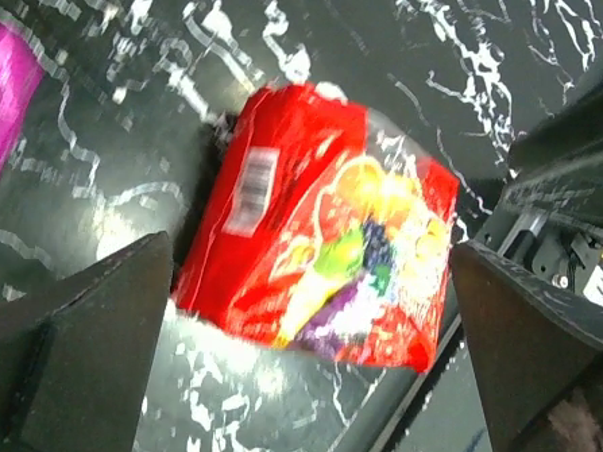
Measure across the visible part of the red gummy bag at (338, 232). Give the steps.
True size ≈ 13.9 cm
Opposite edges: (295, 347), (382, 117)
Size in pixels = √((382 - 295)² + (347 - 117)²) = 246 px
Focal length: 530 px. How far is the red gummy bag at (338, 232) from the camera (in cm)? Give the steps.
Depth = focal length × true size / size in pixels = 530 × 13.9 / 246 = 29.9 cm
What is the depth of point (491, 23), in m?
0.468
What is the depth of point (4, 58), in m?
0.229
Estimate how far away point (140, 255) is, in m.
0.124
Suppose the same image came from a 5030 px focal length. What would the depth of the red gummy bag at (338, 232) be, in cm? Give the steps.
Depth = focal length × true size / size in pixels = 5030 × 13.9 / 246 = 284.2 cm
